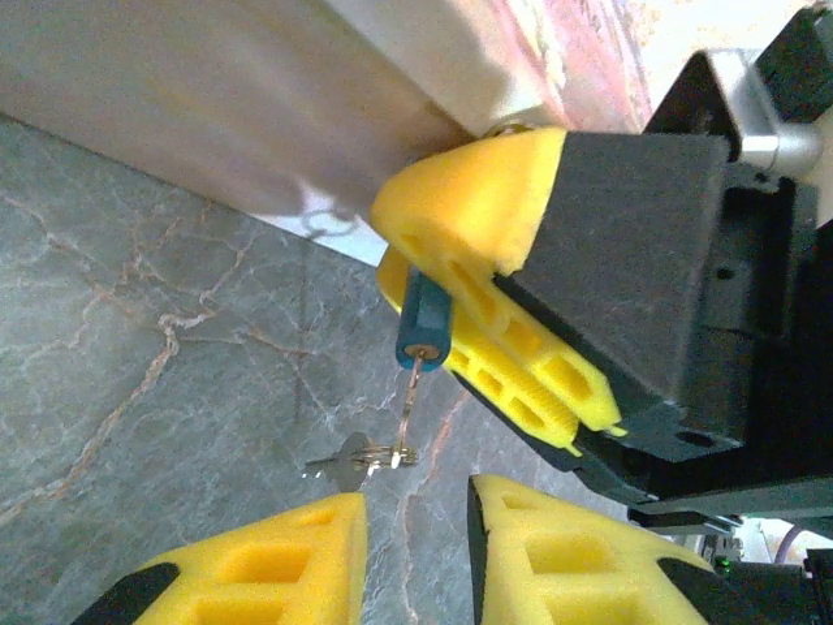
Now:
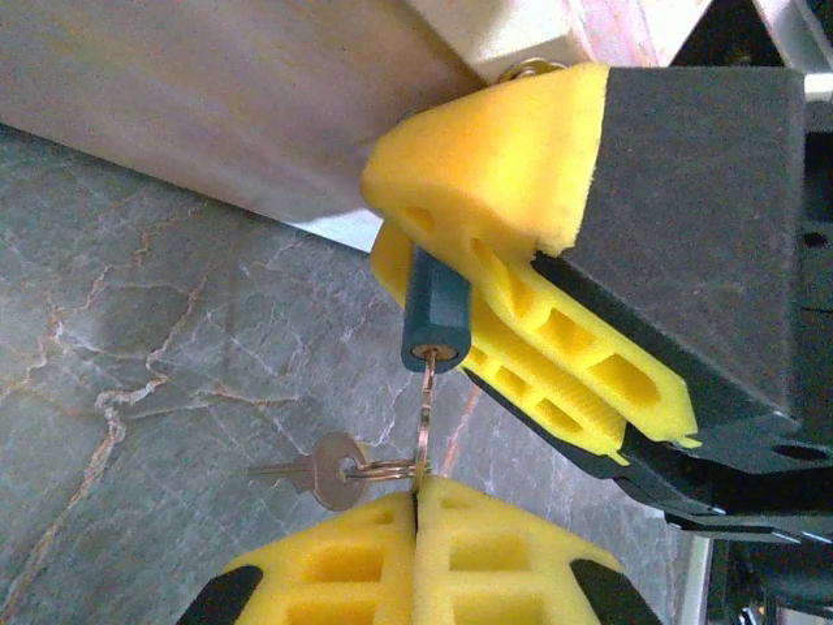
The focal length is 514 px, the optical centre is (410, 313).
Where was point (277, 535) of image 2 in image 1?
[288, 462]
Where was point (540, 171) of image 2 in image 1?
moved
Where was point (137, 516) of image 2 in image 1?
[180, 417]
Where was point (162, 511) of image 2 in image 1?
[199, 418]
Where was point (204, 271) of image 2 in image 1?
[252, 235]
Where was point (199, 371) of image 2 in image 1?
[240, 314]
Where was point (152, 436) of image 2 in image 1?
[198, 357]
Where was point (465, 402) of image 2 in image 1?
[460, 391]
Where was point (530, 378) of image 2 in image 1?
moved
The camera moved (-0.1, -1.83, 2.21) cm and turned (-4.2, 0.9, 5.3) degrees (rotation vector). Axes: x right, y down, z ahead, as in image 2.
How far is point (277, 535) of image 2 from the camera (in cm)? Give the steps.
In image 1: (288, 462)
Lens distortion: small
Without the rotation = (288, 462) rotated by (4.2, -0.9, -5.3) degrees = (294, 433)
Disparity in y = 433 − 535 = -102 px
Pixels from centre = 433 − 313 = 120 px
Depth = (focal length × move down − pixels from centre × move ahead) ÷ disparity = (514 × (-1.83) − 120 × 2.21) ÷ (-102) = (-940.62 − 265.2) ÷ (-102) = -1205.82 ÷ (-102) = 11.8 cm
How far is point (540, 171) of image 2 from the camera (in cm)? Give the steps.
In image 1: it moved, so can't triangulate
Depth by eye ≈ 6.9 cm
